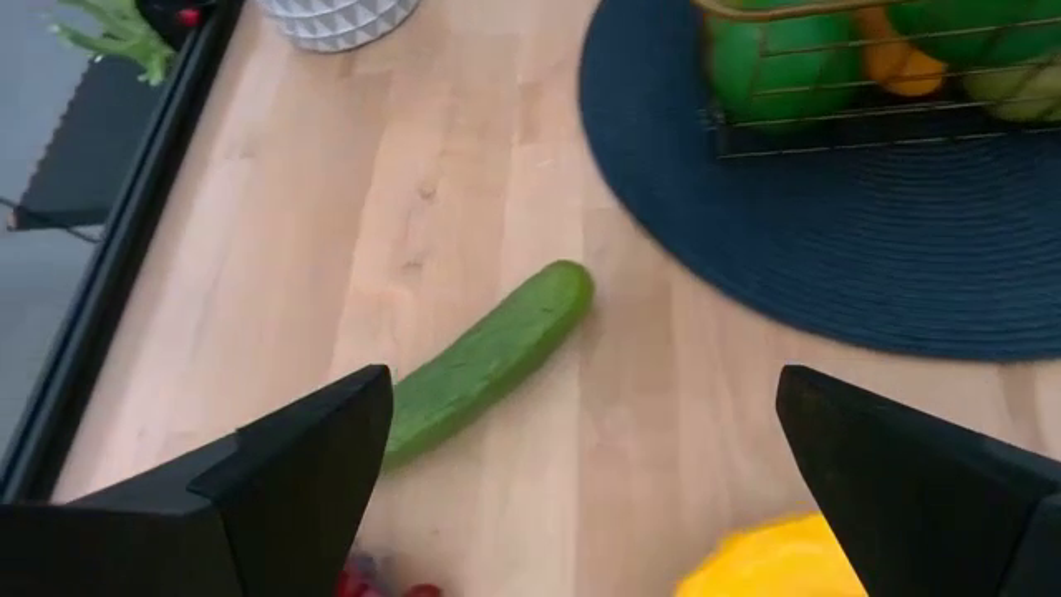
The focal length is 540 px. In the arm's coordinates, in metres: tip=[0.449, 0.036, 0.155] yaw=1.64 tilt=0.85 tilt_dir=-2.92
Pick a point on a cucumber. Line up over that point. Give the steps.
Cucumber: at (503, 349)
Spot straight below the gripper: (619, 503)
Offset right in the image ≈ -0.047 m
Offset up in the image ≈ 0.064 m
Image right, in the arm's axes = (cos(yaw), sin(yaw)) = (cos(1.64), sin(1.64)) = (-0.069, 0.998)
Image up, in the arm's axes = (-sin(yaw), cos(yaw)) = (-0.998, -0.069)
Move = offset right × image right + offset up × image up = -0.047 × (-0.069, 0.998) + 0.064 × (-0.998, -0.069) = (-0.061, -0.051) m
Target = tip + move = (0.449, 0.036) + (-0.061, -0.051) = (0.388, -0.015) m
Distance to move = √((-0.061)² + (-0.051)²) = 0.080 m
Lined up before moving (within 0.02 m)? 0.080 ≥ 0.02, so no
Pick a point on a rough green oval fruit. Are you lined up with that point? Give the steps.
Rough green oval fruit: at (786, 72)
Spot straight below the gripper: (619, 503)
Offset right in the image ≈ 0.090 m
Offset up in the image ≈ 0.164 m
Image right, in the arm's axes = (cos(yaw), sin(yaw)) = (cos(1.64), sin(1.64)) = (-0.069, 0.998)
Image up, in the arm's axes = (-sin(yaw), cos(yaw)) = (-0.998, -0.069)
Move = offset right × image right + offset up × image up = 0.090 × (-0.069, 0.998) + 0.164 × (-0.998, -0.069) = (-0.170, 0.079) m
Target = tip + move = (0.449, 0.036) + (-0.170, 0.079) = (0.279, 0.115) m
Distance to move = √((-0.170)² + 0.079²) = 0.187 m
Lined up (within 0.02 m)? 0.187 ≥ 0.02, so no
